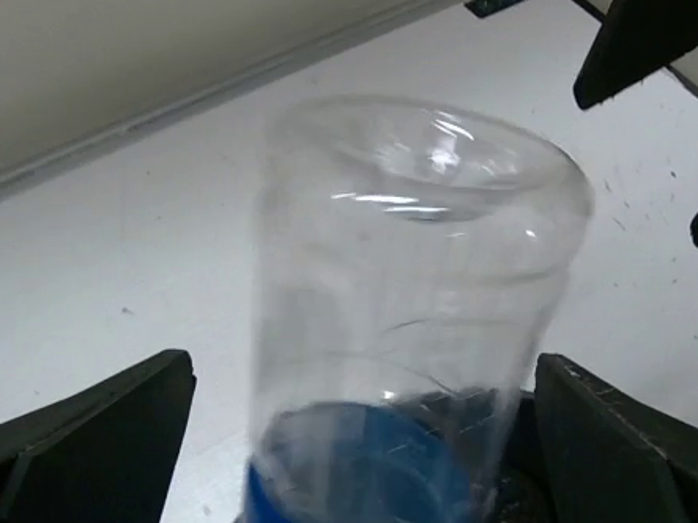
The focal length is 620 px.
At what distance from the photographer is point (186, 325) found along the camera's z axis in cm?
49.8

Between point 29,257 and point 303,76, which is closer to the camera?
point 29,257

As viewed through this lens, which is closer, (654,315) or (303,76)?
(654,315)

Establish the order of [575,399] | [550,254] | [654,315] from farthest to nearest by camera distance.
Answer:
[550,254] > [654,315] > [575,399]

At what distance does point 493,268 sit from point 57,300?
1.181 ft

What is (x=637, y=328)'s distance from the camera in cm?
48.2

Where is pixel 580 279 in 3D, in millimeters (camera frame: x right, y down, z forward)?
(194, 15, 508)

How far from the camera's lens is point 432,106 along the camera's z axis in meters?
0.619

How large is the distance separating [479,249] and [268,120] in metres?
0.247

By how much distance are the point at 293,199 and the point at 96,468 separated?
0.456 m

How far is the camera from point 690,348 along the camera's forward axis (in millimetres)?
471

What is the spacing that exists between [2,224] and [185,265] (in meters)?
0.172

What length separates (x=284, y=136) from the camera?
1.979ft

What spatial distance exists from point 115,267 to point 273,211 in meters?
0.140

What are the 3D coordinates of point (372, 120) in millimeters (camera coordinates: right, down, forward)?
(24, -137, 612)

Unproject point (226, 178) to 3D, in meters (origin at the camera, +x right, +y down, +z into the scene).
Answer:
(-0.112, -0.075, 0.577)

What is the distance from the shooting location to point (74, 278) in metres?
0.525

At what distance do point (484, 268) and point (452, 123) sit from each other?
0.553 feet

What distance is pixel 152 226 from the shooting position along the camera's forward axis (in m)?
0.551

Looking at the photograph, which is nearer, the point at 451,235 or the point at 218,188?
the point at 451,235

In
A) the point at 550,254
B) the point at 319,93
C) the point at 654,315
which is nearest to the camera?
the point at 654,315

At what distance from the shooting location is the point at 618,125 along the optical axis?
60.1 centimetres

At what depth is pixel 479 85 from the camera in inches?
25.00
